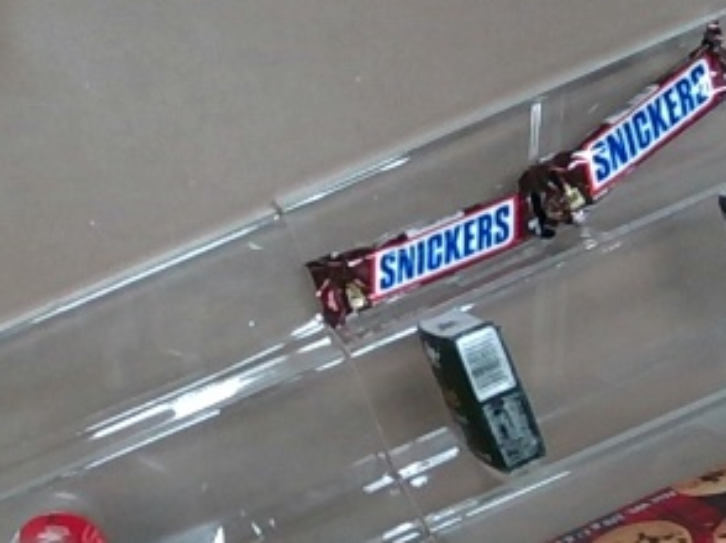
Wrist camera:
<question>So how much further back is pixel (663, 297) than pixel (445, 238), then?
A: 106 mm B: 184 mm</question>
<answer>A</answer>
<question>Let me know the depth of pixel (537, 317).
A: 1110 mm B: 3686 mm C: 609 mm D: 2023 mm</question>
<answer>C</answer>
<question>What's the distance to pixel (349, 487) from the camera position?
A: 1207 mm B: 2486 mm C: 5122 mm D: 586 mm</question>
<answer>D</answer>
